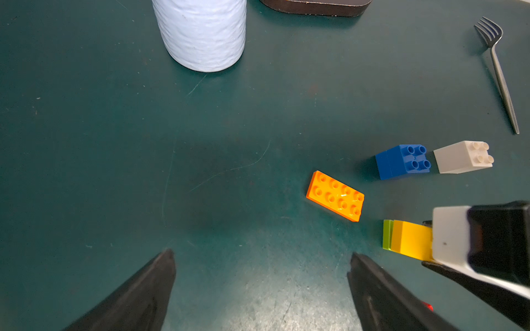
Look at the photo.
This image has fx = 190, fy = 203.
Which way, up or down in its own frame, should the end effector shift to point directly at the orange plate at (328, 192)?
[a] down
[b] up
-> a
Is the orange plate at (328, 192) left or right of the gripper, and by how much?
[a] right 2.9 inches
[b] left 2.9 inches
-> a
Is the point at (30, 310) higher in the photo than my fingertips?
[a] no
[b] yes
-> a
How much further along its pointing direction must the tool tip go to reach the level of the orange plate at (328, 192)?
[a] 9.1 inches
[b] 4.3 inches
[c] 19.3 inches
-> b
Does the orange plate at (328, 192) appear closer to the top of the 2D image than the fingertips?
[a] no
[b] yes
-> b
